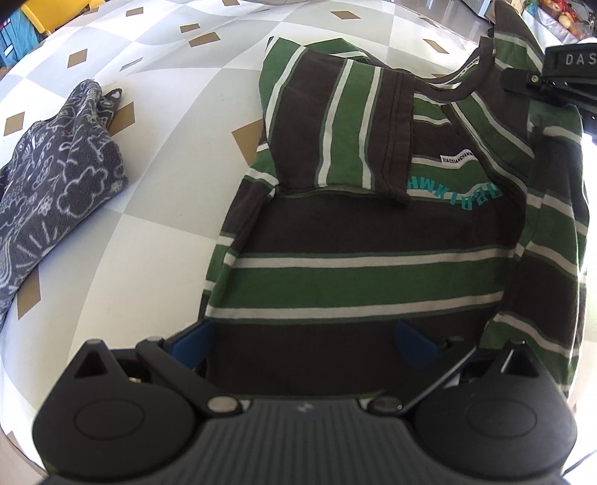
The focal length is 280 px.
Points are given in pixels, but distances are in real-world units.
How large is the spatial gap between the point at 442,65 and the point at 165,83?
393 mm

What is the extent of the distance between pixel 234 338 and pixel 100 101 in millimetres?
282

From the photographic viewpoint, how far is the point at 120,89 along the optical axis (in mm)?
222

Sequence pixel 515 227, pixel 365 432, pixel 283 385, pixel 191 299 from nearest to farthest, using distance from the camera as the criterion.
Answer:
pixel 365 432 < pixel 283 385 < pixel 191 299 < pixel 515 227

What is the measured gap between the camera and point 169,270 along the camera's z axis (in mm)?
168

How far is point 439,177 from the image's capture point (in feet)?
0.652

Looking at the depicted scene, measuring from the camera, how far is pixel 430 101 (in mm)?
230

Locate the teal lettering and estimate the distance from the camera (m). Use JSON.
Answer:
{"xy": [466, 203], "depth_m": 0.193}

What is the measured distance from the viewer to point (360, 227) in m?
0.179

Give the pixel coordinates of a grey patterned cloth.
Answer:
(56, 194)

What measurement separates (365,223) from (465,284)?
8.3cm

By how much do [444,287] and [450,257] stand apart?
0.91 inches

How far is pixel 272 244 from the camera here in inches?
6.77

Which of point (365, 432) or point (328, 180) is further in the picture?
point (328, 180)

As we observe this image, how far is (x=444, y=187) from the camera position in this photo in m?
0.196

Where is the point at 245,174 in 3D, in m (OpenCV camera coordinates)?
(-0.044, -0.061, 0.196)

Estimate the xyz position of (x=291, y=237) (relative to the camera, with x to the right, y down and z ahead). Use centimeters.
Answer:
(-0.8, -1.2, 17.4)

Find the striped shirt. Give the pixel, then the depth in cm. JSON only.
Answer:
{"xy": [358, 239], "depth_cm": 17.6}

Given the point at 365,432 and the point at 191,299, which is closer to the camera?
the point at 365,432

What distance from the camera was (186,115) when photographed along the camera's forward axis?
0.716 feet
